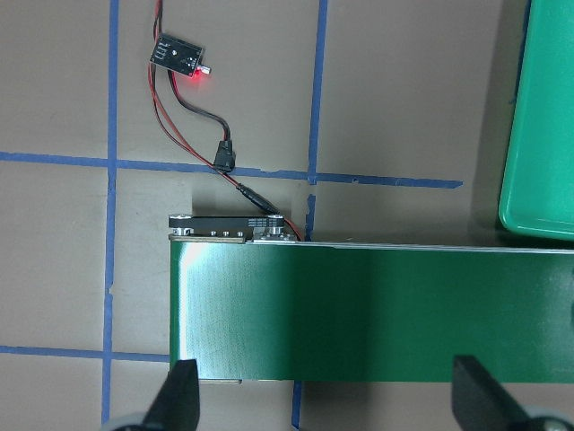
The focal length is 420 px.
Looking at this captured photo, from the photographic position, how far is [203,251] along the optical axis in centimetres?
43.6

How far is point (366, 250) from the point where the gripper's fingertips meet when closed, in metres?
0.289

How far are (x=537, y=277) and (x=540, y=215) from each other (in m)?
0.102

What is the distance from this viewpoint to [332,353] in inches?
17.67

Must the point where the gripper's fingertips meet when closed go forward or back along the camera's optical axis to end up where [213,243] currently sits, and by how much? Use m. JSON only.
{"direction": "forward", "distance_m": 0.275}

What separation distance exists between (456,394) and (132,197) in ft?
1.455

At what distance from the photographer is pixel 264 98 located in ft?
1.617

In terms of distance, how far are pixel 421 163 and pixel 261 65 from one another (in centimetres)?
22.4

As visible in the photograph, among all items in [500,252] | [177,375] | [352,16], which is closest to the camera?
[177,375]

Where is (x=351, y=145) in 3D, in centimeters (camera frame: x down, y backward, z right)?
(-8.6, -50.2, 7.4)

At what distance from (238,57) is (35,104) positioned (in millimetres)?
244

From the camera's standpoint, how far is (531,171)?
1.665 ft

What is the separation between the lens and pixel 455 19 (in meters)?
0.490

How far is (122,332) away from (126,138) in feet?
0.782

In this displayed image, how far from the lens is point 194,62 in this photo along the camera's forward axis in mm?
471

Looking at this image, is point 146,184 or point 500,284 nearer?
point 500,284

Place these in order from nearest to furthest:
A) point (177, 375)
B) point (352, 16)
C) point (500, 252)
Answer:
point (177, 375)
point (500, 252)
point (352, 16)

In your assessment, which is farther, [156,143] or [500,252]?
[156,143]

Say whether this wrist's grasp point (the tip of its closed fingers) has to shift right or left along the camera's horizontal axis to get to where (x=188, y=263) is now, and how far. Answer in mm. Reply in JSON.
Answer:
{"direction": "left", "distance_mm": 118}

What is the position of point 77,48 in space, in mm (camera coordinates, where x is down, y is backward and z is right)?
(-195, -481, -246)

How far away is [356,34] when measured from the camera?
0.488 metres

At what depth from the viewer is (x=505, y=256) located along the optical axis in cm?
44.4

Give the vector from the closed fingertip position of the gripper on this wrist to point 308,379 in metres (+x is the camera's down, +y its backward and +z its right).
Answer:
(0.118, -0.290, 0.009)

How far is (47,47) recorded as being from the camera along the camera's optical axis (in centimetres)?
48.0

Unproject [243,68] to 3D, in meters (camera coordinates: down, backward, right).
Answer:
(-0.174, -0.489, -0.054)

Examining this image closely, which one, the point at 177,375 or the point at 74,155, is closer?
the point at 177,375

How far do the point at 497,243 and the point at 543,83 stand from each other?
0.200 metres
